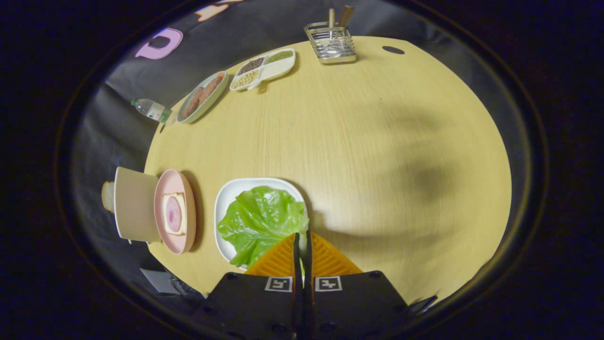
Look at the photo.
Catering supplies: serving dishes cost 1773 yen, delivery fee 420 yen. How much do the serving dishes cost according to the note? 1773 yen
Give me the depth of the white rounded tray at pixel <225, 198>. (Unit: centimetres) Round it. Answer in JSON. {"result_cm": 21}
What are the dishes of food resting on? A light wood-grain table
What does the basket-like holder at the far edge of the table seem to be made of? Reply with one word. Metal
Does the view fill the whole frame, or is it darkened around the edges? The edges are dark, with a rounded fisheye view in the middle.
